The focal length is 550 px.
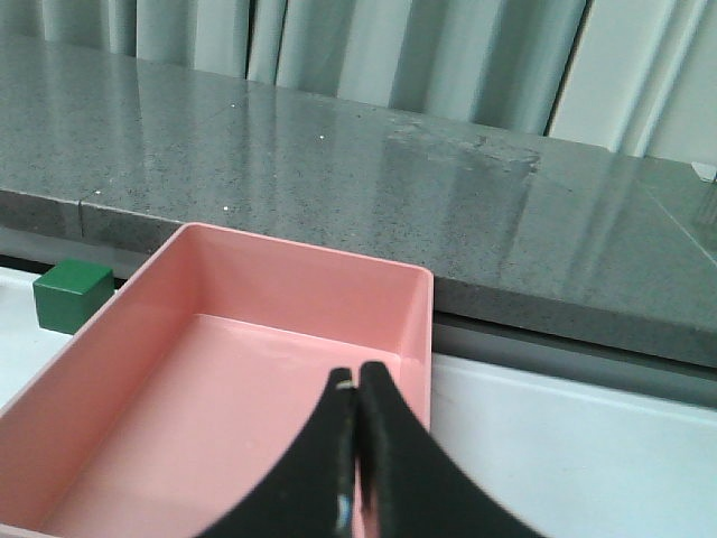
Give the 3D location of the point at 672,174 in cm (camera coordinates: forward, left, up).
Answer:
(101.7, -58.1, 14.9)

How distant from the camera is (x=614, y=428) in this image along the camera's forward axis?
1.729ft

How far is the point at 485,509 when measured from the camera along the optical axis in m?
0.066

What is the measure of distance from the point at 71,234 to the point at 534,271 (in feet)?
1.552

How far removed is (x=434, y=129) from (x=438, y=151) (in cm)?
13.0

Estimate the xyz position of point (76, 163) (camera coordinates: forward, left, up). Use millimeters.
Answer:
(612, 306, 102)

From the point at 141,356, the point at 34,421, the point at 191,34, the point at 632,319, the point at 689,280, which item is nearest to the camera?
the point at 34,421

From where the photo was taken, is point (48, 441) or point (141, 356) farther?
point (141, 356)

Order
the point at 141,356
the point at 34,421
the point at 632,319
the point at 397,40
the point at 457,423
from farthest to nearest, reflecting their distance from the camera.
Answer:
the point at 397,40 > the point at 632,319 > the point at 457,423 > the point at 141,356 > the point at 34,421

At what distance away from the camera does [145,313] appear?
451mm

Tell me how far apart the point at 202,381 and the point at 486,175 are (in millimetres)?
533

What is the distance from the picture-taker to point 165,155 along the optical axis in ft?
2.239

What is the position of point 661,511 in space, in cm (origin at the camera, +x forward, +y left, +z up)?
(44.9, -24.8, -20.6)

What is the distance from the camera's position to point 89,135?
0.692 m

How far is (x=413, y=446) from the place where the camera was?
3.20 inches

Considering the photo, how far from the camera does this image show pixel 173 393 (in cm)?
46.2

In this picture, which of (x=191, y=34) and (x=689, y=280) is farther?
(x=191, y=34)

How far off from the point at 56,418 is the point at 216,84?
2.617ft

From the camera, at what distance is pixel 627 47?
99.7 cm

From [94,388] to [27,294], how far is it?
228mm

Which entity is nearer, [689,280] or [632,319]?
[632,319]

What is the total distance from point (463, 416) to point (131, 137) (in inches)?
20.92

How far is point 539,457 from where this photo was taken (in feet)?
1.567
